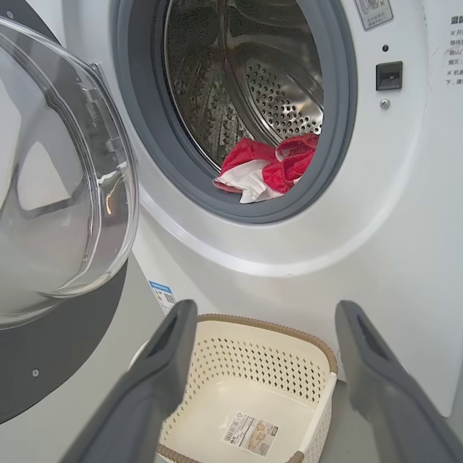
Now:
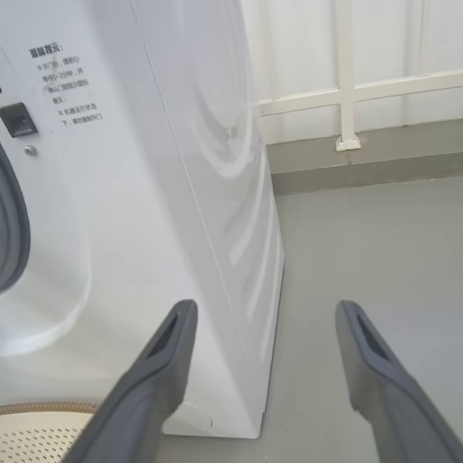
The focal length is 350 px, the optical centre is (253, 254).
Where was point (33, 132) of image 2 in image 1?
[397, 88]
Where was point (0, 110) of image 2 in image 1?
[378, 66]
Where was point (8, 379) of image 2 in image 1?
[245, 295]
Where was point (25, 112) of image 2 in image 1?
[400, 70]
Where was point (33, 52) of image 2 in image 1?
[454, 19]
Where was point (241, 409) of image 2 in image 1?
[456, 384]
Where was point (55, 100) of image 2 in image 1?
[451, 62]
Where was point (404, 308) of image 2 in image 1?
out of view
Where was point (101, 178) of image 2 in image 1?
[453, 135]
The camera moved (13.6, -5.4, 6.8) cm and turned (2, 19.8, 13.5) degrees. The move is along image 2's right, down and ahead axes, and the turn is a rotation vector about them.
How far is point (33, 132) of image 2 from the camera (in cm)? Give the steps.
In image 1: (397, 88)
Lens distortion: small
Without the rotation = (397, 88) rotated by (-2, -19.8, -13.5) degrees = (231, 98)
Disparity in x = 231 - 33 = 198 px
Pixels from centre = 231 - 253 = -22 px
Depth = (focal length × move right - pixels from centre × move ahead) / disparity = (350 × 13.6 - (-22) × 6.8) / 198 = (4760 - (-149.6)) / 198 = 4909.6 / 198 = 24.8 cm
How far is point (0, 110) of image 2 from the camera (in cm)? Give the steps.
In image 1: (378, 66)
Lens distortion: too large to triangulate
Depth ≈ 23.5 cm
